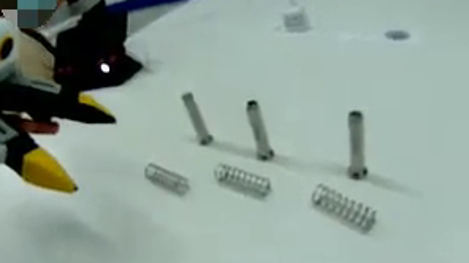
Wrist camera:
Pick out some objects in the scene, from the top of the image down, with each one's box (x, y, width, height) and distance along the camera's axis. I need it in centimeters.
- small white box: [284, 6, 25, 27], 47.7 cm
- metal cylindrical rod: [182, 92, 30, 54], 34.3 cm
- metal cylindrical rod: [247, 100, 27, 60], 29.5 cm
- metal cylindrical rod: [349, 111, 19, 68], 24.2 cm
- metal spring: [215, 163, 56, 35], 27.0 cm
- metal spring: [144, 163, 46, 32], 32.5 cm
- metal spring: [312, 184, 65, 49], 21.4 cm

